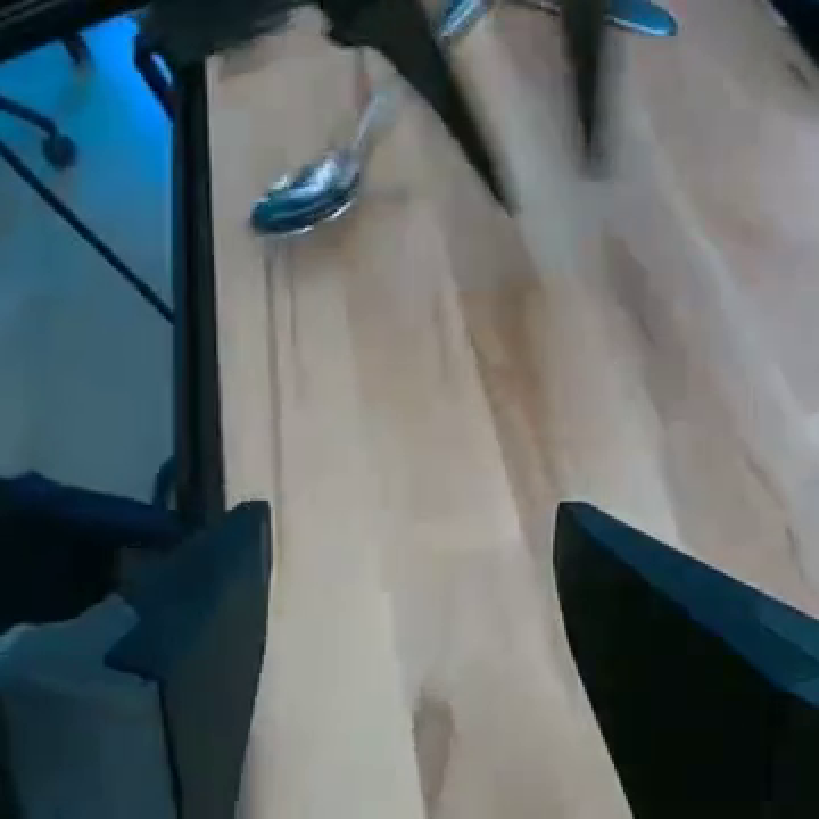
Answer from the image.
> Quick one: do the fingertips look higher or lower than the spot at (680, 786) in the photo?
higher
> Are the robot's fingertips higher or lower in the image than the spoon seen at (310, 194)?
lower
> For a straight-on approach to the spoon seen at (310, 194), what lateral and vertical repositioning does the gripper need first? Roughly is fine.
3 centimeters to the left and 3 centimeters up
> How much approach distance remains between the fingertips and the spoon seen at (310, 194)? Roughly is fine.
~23 centimeters
